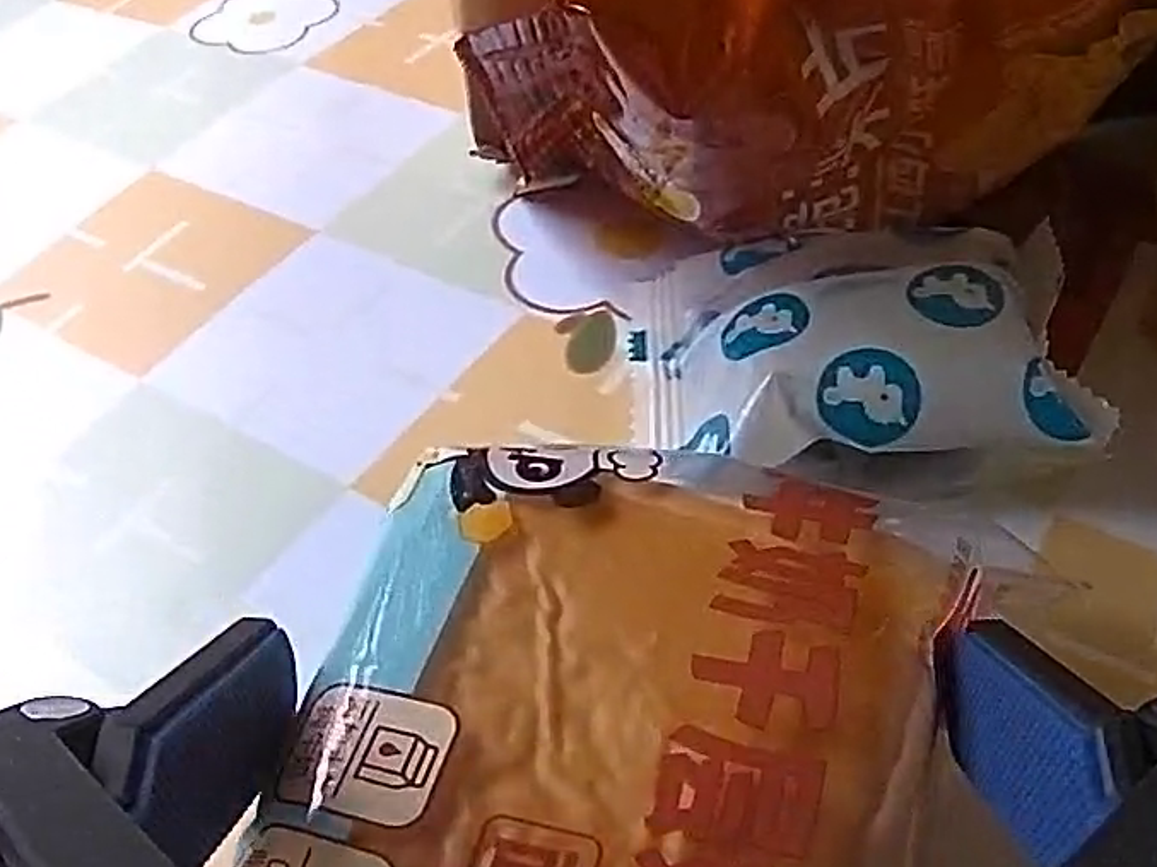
Prompt: If the wrapped bread pack located at <641, 828> and the white-and-blue pack located at <880, 366> were slid sideways until both sat on one line of sight from the camera, which would be hidden behind the other, the white-and-blue pack located at <880, 366> or the wrapped bread pack located at <641, 828>?
Response: the white-and-blue pack

Prompt: Making a collage where they overlap and the real depth order is kept, which of the white-and-blue pack located at <880, 366> or the wrapped bread pack located at <641, 828> goes behind?
Response: the white-and-blue pack

Prompt: If I drag the wrapped bread pack located at <641, 828> straight toward the white-and-blue pack located at <880, 366>, which way does it move in the image, right or left?
Response: right

Prompt: Reading the scene right to left like a line of text, which comes first, the wrapped bread pack located at <641, 828> or the white-and-blue pack located at <880, 366>?
Response: the white-and-blue pack

